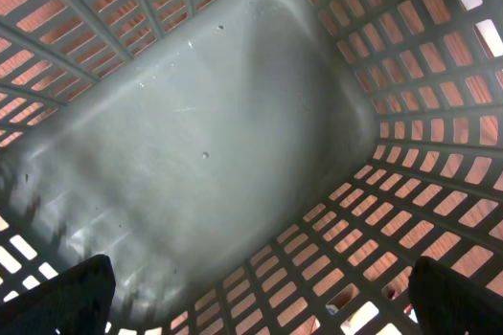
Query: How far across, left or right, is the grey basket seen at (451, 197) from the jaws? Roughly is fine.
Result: right 14 centimetres
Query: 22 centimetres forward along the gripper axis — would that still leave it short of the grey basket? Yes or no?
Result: no
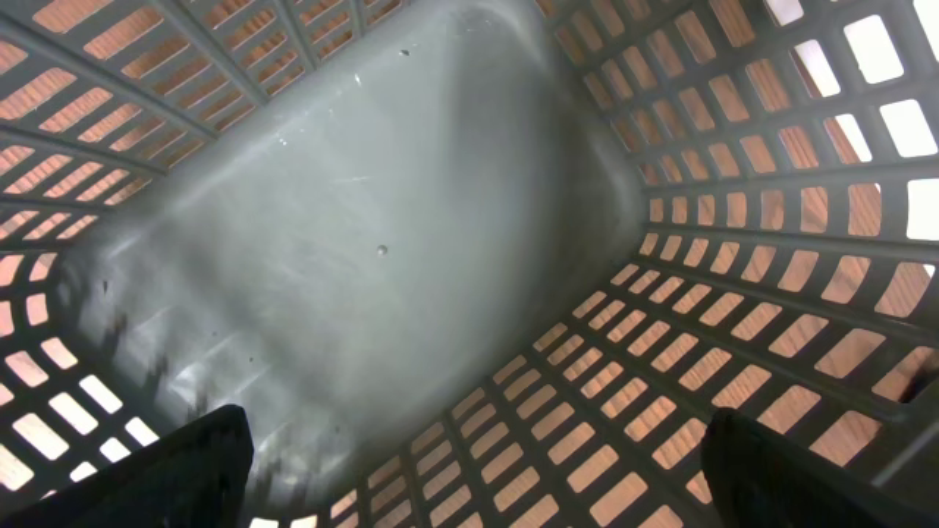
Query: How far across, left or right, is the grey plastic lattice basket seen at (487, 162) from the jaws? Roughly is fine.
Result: right 1 centimetre
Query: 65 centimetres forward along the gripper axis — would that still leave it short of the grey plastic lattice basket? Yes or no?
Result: no
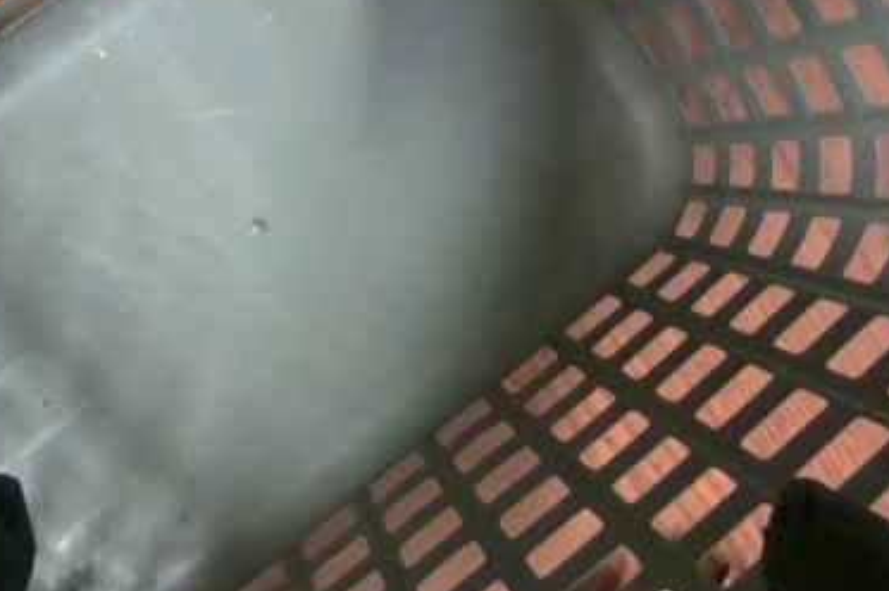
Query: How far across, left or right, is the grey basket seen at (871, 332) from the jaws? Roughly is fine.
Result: right 16 centimetres
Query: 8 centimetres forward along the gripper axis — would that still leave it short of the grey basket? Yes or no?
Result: yes
